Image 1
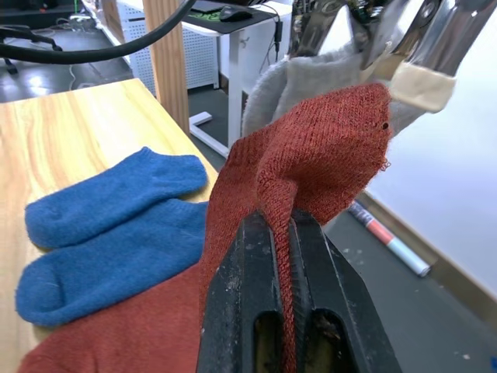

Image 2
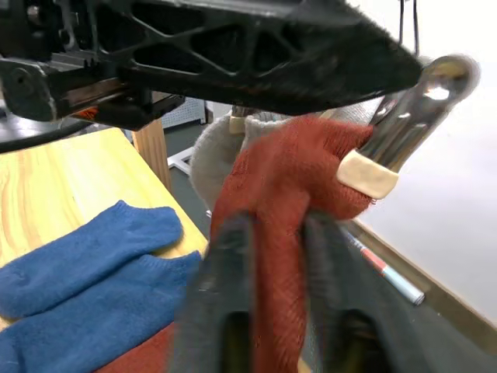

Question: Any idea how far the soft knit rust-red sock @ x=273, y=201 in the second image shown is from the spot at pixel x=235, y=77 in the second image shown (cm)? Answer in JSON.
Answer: {"estimate_cm": 3.7}

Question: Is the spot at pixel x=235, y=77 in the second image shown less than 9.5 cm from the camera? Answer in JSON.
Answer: {"estimate": true}

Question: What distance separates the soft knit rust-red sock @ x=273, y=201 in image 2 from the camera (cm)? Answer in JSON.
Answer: {"estimate_cm": 9.1}

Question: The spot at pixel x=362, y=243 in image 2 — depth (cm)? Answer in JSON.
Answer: {"estimate_cm": 109.7}

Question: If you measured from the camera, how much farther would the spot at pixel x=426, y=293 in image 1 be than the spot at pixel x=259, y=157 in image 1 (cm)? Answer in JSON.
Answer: {"estimate_cm": 84.3}

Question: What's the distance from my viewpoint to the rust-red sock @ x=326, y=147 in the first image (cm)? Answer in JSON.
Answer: {"estimate_cm": 8.7}

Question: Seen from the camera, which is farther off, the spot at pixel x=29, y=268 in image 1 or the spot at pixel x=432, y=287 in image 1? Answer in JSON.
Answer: {"estimate": "spot at pixel x=432, y=287 in image 1"}

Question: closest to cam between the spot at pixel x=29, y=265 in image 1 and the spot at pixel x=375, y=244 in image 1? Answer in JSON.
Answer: {"estimate": "spot at pixel x=29, y=265 in image 1"}

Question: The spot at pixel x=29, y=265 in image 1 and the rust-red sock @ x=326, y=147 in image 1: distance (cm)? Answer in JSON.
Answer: {"estimate_cm": 26.0}

